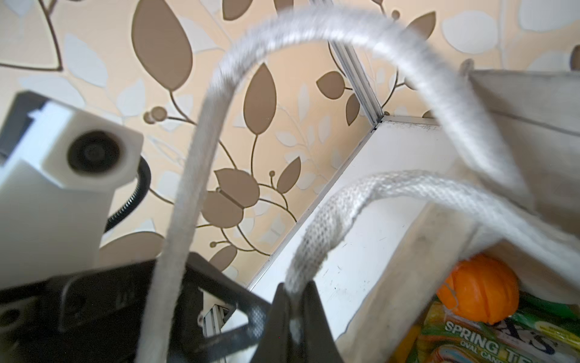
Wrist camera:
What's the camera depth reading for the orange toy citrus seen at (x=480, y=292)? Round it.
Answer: 20 cm
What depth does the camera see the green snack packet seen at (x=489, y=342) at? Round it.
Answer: 20 cm
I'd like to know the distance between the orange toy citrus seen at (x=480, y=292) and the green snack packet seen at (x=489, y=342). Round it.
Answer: 5 cm
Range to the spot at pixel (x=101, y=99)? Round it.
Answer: 36 cm
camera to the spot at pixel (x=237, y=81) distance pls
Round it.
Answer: 11 cm
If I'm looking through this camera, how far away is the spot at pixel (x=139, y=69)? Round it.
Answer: 37 cm
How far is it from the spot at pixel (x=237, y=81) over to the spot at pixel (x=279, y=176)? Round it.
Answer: 46 cm
